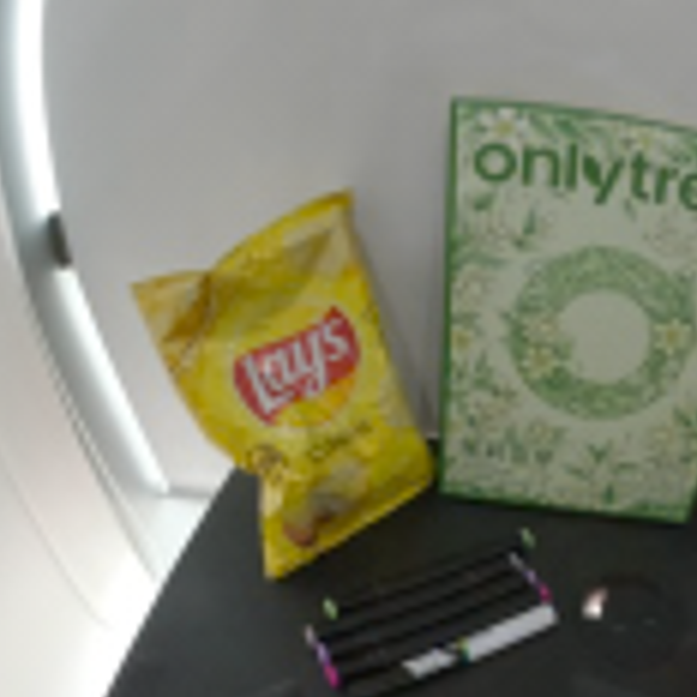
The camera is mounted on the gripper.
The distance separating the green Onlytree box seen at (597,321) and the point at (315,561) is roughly 26 centimetres.
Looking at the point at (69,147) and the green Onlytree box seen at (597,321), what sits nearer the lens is the green Onlytree box seen at (597,321).
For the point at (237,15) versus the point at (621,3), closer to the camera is the point at (621,3).
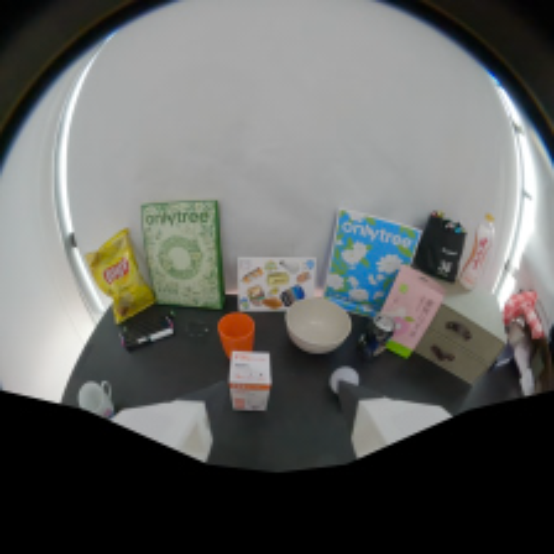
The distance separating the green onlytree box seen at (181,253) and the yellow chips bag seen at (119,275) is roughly 20 centimetres.
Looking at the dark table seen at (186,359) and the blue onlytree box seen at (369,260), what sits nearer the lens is the dark table.
